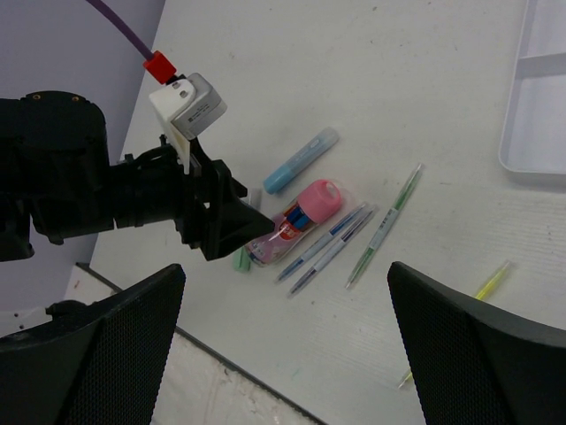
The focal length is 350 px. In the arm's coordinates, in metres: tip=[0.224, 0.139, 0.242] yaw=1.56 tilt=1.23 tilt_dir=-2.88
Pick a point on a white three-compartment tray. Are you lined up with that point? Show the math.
White three-compartment tray: pixel (533, 137)
Spot straight below the gripper: (439, 287)
Error right in the image ~ 0.093 m
Error up in the image ~ 0.125 m
Image right, in the arm's axes = (cos(yaw), sin(yaw)) = (cos(1.56), sin(1.56)) = (0.011, 1.000)
Image up, in the arm's axes = (-sin(yaw), cos(yaw)) = (-1.000, 0.011)
Move = error right * image right + error up * image up = 0.093 * (0.011, 1.000) + 0.125 * (-1.000, 0.011) = (-0.124, 0.094) m
New position = tip + move = (0.224, 0.139) + (-0.124, 0.094) = (0.100, 0.233) m
Distance to move = sqrt((-0.124)**2 + 0.094**2) = 0.156 m
Lined up (within 0.02 m)? 0.156 >= 0.02, so no
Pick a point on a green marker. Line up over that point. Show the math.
Green marker: pixel (409, 186)
Spot straight below the gripper: (439, 287)
Error right in the image ~ -0.018 m
Error up in the image ~ 0.103 m
Image right, in the arm's axes = (cos(yaw), sin(yaw)) = (cos(1.56), sin(1.56)) = (0.011, 1.000)
Image up, in the arm's axes = (-sin(yaw), cos(yaw)) = (-1.000, 0.011)
Move = error right * image right + error up * image up = -0.018 * (0.011, 1.000) + 0.103 * (-1.000, 0.011) = (-0.103, -0.017) m
New position = tip + move = (0.224, 0.139) + (-0.103, -0.017) = (0.121, 0.122) m
Distance to move = sqrt((-0.103)**2 + (-0.017)**2) = 0.104 m
Lined up to begin with (within 0.02 m)? 0.104 >= 0.02, so no
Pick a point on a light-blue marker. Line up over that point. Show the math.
Light-blue marker: pixel (325, 239)
Spot straight below the gripper: (439, 287)
Error right in the image ~ -0.121 m
Error up in the image ~ 0.059 m
Image right, in the arm's axes = (cos(yaw), sin(yaw)) = (cos(1.56), sin(1.56)) = (0.011, 1.000)
Image up, in the arm's axes = (-sin(yaw), cos(yaw)) = (-1.000, 0.011)
Move = error right * image right + error up * image up = -0.121 * (0.011, 1.000) + 0.059 * (-1.000, 0.011) = (-0.060, -0.120) m
New position = tip + move = (0.224, 0.139) + (-0.060, -0.120) = (0.164, 0.019) m
Distance to move = sqrt((-0.060)**2 + (-0.120)**2) = 0.134 m
Lined up to begin with (within 0.02 m)? 0.134 >= 0.02, so no
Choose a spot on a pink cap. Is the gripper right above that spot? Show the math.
Pink cap: pixel (319, 199)
Spot straight below the gripper: (439, 287)
Error right in the image ~ -0.106 m
Error up in the image ~ 0.097 m
Image right, in the arm's axes = (cos(yaw), sin(yaw)) = (cos(1.56), sin(1.56)) = (0.011, 1.000)
Image up, in the arm's axes = (-sin(yaw), cos(yaw)) = (-1.000, 0.011)
Move = error right * image right + error up * image up = -0.106 * (0.011, 1.000) + 0.097 * (-1.000, 0.011) = (-0.098, -0.105) m
New position = tip + move = (0.224, 0.139) + (-0.098, -0.105) = (0.126, 0.034) m
Distance to move = sqrt((-0.098)**2 + (-0.105)**2) = 0.144 m
Lined up (within 0.02 m)? 0.144 >= 0.02, so no
